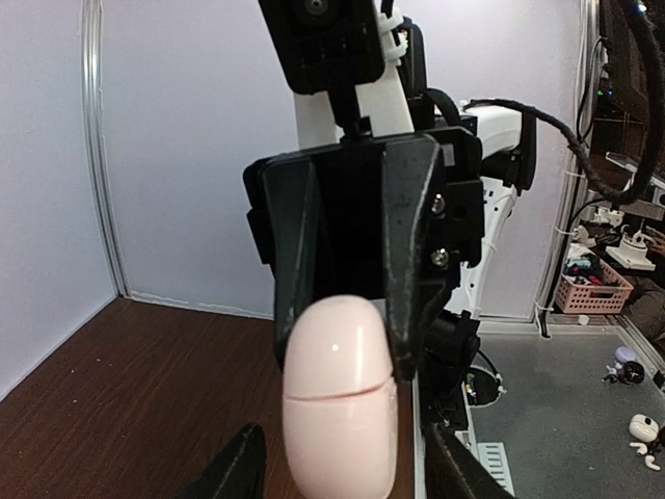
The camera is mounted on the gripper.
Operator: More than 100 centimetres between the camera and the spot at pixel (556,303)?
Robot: no
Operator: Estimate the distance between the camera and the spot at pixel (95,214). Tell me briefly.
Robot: About 70.0 centimetres from the camera.
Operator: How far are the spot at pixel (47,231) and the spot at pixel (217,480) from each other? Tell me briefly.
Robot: 77.5 centimetres or so.
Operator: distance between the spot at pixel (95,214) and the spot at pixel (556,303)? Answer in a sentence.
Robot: My estimate is 114.9 centimetres.
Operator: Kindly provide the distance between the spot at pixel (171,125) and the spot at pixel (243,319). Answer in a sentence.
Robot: They're about 43.4 centimetres apart.
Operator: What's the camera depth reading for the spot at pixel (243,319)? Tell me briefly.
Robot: Estimated at 69.6 centimetres.
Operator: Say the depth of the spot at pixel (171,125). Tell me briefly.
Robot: About 63.0 centimetres from the camera.
